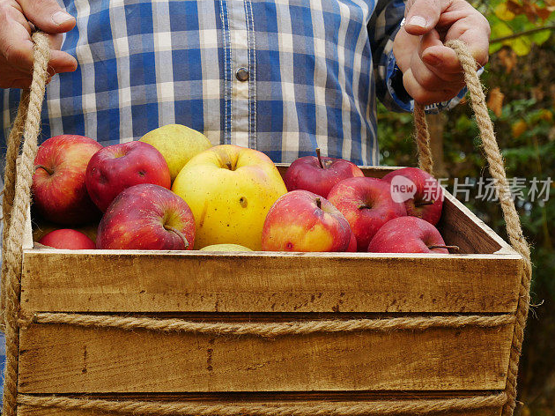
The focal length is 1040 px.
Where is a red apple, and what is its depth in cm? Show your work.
Pixel: (146, 220)
Opposite edges: (99, 224), (194, 218)
Span in the image = √((194 − 99)² + (224 − 218)²) = 95 px
Physical span ≈ 7.8 cm
Depth = focal length × physical span / span in the image = 1040 × 7.8 / 95 = 85.4 cm
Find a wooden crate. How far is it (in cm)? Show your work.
Pixel: (268, 358)
Opposite edges: (21, 358), (511, 333)
Span in the image = √((511 − 21)² + (358 − 333)²) = 491 px
Physical span ≈ 37.0 cm
Depth = focal length × physical span / span in the image = 1040 × 37.0 / 491 = 78.4 cm
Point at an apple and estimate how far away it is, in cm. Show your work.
Pixel: (229, 194)
Opposite edges: (227, 242), (232, 144)
Span in the image = √((232 − 227)² + (242 − 144)²) = 98 px
Physical span ≈ 8.7 cm
Depth = focal length × physical span / span in the image = 1040 × 8.7 / 98 = 92.3 cm
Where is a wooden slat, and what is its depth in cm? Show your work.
Pixel: (264, 281)
Opposite edges: (21, 281), (514, 285)
Span in the image = √((514 − 21)² + (285 − 281)²) = 493 px
Physical span ≈ 36.9 cm
Depth = focal length × physical span / span in the image = 1040 × 36.9 / 493 = 77.8 cm
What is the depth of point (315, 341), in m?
0.79
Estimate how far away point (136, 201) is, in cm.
86.0
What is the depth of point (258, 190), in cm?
93.3
